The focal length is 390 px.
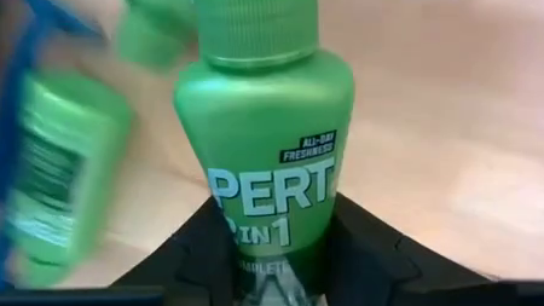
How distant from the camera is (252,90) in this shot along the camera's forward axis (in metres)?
0.063

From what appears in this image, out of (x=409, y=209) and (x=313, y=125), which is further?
(x=409, y=209)

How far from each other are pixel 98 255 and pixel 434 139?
16.4 cm

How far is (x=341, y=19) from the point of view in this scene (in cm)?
13.2

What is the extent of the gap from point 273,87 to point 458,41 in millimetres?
92

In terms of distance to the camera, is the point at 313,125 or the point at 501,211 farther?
the point at 501,211

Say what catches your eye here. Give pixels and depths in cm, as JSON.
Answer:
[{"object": "green bottle", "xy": [265, 169], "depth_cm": 6.9}]

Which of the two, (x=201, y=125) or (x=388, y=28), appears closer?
(x=201, y=125)

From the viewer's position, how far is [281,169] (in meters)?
0.070

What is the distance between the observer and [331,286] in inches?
3.50

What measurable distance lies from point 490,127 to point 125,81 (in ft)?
0.443

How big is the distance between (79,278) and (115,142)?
0.094 metres

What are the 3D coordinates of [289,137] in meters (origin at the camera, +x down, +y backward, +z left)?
(-0.003, -0.067, -0.003)

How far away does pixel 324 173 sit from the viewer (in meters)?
0.074

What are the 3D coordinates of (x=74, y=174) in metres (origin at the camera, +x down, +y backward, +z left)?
(0.009, -0.162, 0.084)

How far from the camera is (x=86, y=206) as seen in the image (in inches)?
6.71

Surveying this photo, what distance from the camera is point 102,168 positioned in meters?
0.163

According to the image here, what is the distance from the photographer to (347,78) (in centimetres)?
7.0
